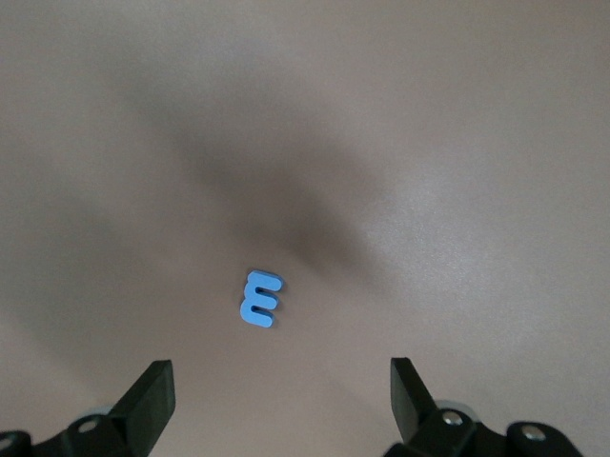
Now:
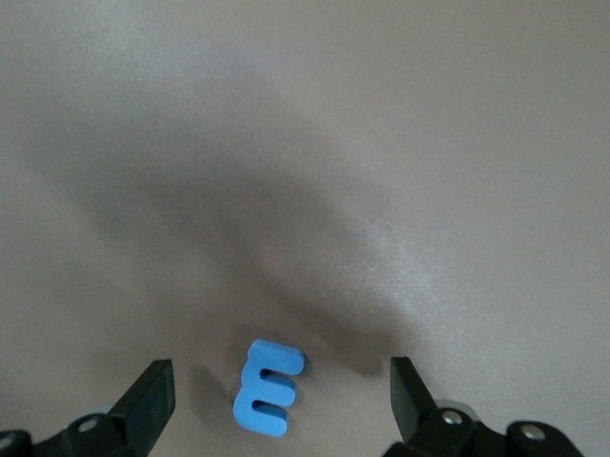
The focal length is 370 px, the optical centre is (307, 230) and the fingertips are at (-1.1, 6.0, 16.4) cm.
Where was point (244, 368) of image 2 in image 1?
[246, 287]
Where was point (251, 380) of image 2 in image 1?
[250, 294]
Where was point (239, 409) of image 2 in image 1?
[243, 311]
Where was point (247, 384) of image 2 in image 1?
[248, 296]
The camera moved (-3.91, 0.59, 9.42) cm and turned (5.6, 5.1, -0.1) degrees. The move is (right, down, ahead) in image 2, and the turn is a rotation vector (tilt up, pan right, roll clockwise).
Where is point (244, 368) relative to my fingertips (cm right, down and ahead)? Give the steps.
In image 1: (246, 287)
Lens distortion: small
Corrected for the turn = (246, 287) rotated by (-5.6, -5.1, 0.1) degrees = (210, 326)
Parallax in y = 326 - 368 = -42 px
Pixels from centre = 326 - 230 = 96 px
Depth = (focal length × move down - pixels from centre × move ahead) / parallax = (370 × 0.59 - 96 × 9.42) / (-42) = (218.3 - 904.32) / (-42) = -686.02 / (-42) = 16.3 cm
Right of the camera = (x - centre x) × depth / focal length = (244 - 307) × 16.3 / 370 = -2.8 cm
Down from the camera = (y - centre y) × depth / focal length = (368 - 230) × 16.3 / 370 = 6.1 cm
From the fingertips = (right, down, depth) - fingertips = (-2.8, 6.1, 16.3) - (-1.1, 6.0, 16.4) = (-1.7, 0.1, -0.1) cm
Is that point where the fingertips would close? yes
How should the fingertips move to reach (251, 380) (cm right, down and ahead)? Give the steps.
In image 1: (250, 294)
Lens distortion: small
Corrected for the turn = (250, 294) rotated by (-5.6, -5.1, 0.1) degrees = (214, 333)
Parallax in y = 333 - 380 = -47 px
Pixels from centre = 333 - 230 = 103 px
Depth = (focal length × move down - pixels from centre × move ahead) / parallax = (370 × 0.59 - 103 × 9.42) / (-47) = (218.3 - 970.26) / (-47) = -751.96 / (-47) = 16.0 cm
Right of the camera = (x - centre x) × depth / focal length = (251 - 307) × 16.0 / 370 = -2.4 cm
Down from the camera = (y - centre y) × depth / focal length = (380 - 230) × 16.0 / 370 = 6.5 cm
From the fingertips = (right, down, depth) - fingertips = (-2.4, 6.5, 16.0) - (-1.1, 6.0, 16.4) = (-1.3, 0.5, -0.4) cm
Is that point where the fingertips would close? yes
